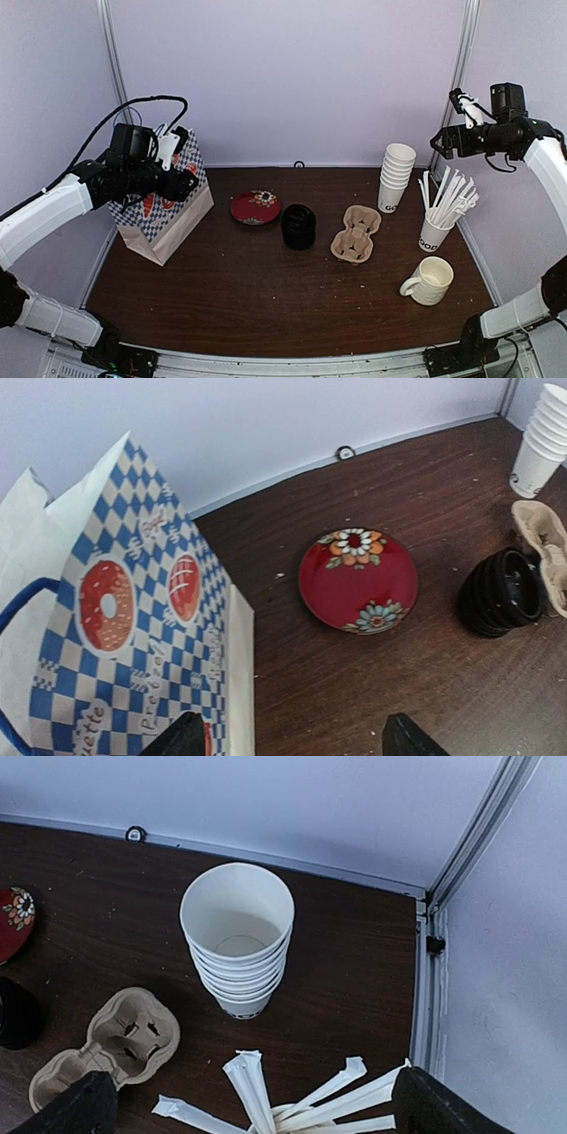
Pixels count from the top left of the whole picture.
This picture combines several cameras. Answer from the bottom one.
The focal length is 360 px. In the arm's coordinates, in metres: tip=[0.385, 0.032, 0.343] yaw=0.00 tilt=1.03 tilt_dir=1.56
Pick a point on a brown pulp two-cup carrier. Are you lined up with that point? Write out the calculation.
Brown pulp two-cup carrier: pixel (110, 1050)
Spot straight below the gripper: (252, 1115)
Error right in the image ≈ -0.170 m
Error up in the image ≈ 0.074 m
Image right, in the arm's axes = (cos(yaw), sin(yaw)) = (cos(0.00), sin(0.00)) = (1.000, 0.000)
Image up, in the arm's axes = (-sin(yaw), cos(yaw)) = (0.000, 1.000)
Move = error right × image right + error up × image up = -0.170 × (1.000, 0.000) + 0.074 × (0.000, 1.000) = (-0.170, 0.074) m
Target = tip + move = (0.385, 0.032) + (-0.170, 0.074) = (0.215, 0.106) m
Distance to move = √((-0.170)² + 0.074²) = 0.185 m
Lined up (within 0.02 m)? 0.185 ≥ 0.02, so no
